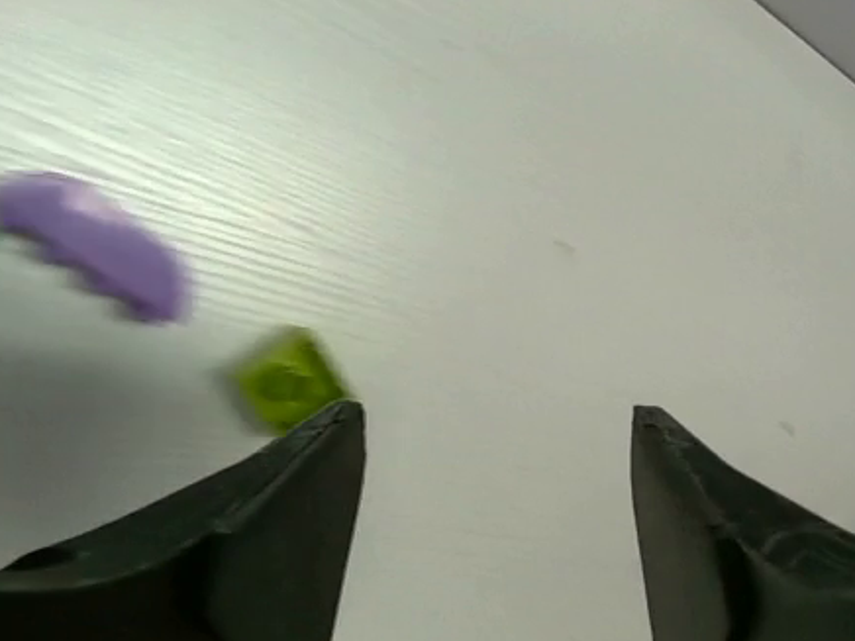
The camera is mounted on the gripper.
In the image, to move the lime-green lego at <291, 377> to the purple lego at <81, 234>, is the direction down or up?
up

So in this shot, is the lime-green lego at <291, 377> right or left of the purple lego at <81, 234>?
right

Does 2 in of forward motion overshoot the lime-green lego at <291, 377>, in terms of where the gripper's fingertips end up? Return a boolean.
false

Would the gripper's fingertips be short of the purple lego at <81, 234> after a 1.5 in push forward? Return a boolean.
true

